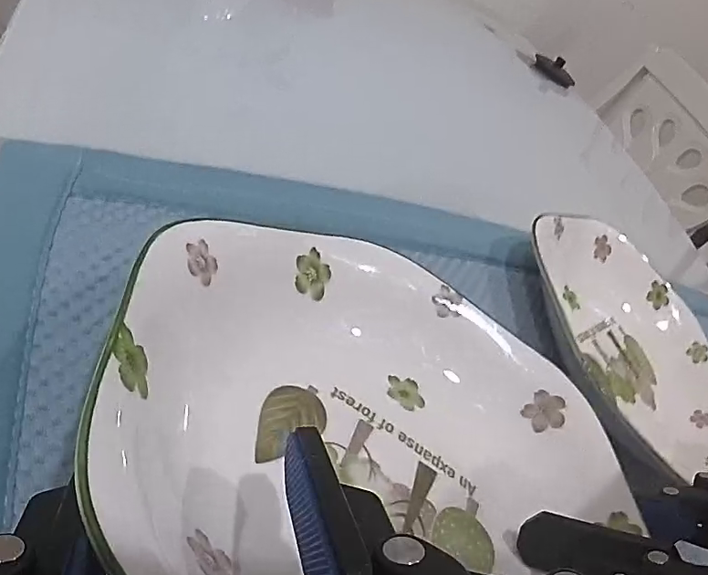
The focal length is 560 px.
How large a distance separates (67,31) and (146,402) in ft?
0.924

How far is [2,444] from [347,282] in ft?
0.399

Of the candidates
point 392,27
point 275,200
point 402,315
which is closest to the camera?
point 402,315

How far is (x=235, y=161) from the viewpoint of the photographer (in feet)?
0.871

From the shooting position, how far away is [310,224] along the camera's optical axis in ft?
0.803

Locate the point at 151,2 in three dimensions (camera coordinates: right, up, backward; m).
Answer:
(-0.137, 0.214, -0.358)

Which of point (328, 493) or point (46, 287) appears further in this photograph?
point (46, 287)

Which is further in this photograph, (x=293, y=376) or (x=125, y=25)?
(x=125, y=25)

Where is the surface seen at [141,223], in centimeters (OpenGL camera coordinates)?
(-7.9, 2.5, -19.9)

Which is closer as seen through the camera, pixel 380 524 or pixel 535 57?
pixel 380 524

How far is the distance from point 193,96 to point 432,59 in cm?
31.3

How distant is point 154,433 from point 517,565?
0.121m

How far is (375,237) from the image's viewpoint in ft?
0.856

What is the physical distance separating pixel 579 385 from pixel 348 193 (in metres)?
0.142

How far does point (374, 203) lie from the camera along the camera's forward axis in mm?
278

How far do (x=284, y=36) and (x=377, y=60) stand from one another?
8.7cm

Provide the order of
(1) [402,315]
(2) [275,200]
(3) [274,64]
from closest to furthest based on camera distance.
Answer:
(1) [402,315], (2) [275,200], (3) [274,64]

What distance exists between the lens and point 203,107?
288mm

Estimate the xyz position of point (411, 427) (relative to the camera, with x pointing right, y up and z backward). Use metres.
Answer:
(0.020, -0.045, -0.181)

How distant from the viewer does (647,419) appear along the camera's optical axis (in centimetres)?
28.5

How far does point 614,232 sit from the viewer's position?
1.167 feet

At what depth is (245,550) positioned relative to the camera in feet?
0.403

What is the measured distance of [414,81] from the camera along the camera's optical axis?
1.501 ft
